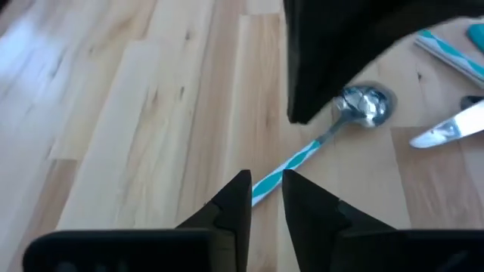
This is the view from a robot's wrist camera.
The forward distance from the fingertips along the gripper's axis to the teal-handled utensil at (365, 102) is 9.3 centimetres.
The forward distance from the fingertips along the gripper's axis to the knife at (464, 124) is 6.3 centimetres.
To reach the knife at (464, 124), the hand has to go right.
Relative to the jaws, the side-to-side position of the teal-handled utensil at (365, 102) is 8.4 centimetres to the right.
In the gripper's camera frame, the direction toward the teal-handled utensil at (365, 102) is up.
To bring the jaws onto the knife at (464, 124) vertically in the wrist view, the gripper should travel 0.8 centimetres up.
